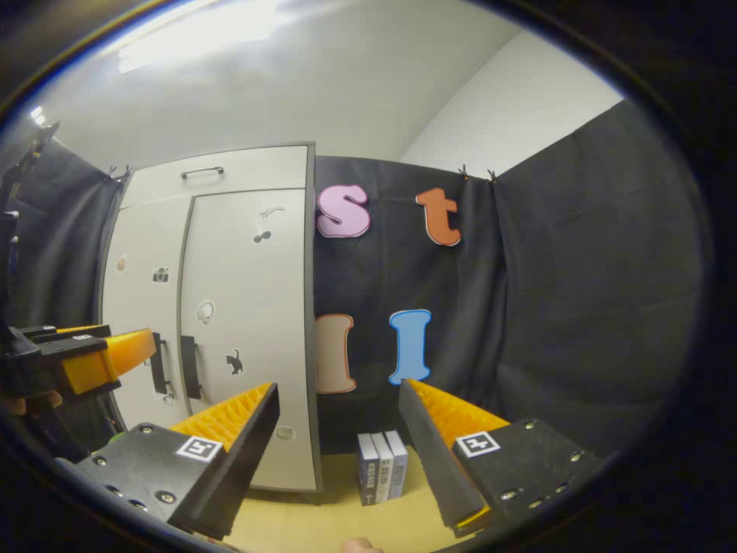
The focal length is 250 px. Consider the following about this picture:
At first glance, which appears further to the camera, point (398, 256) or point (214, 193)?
point (398, 256)

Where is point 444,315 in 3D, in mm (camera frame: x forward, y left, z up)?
(858, -280, -158)

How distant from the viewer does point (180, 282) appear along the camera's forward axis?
0.385 metres

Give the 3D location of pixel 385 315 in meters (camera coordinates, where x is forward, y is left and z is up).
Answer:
(0.830, -0.061, -0.150)

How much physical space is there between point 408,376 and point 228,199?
2.768 feet

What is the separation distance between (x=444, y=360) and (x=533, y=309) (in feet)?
1.294

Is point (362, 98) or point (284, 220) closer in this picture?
point (284, 220)

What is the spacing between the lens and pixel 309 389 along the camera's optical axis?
1.337 ft

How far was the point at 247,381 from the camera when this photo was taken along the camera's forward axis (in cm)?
37.7

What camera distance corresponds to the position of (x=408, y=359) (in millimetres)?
826

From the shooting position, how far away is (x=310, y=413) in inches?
15.62

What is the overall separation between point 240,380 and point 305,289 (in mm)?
239

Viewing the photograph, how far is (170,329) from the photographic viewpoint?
0.362m

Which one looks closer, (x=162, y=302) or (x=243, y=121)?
(x=162, y=302)

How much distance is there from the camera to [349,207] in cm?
85.8

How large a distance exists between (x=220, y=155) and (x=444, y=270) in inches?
32.69

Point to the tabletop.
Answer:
(335,518)

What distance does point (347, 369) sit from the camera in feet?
2.525
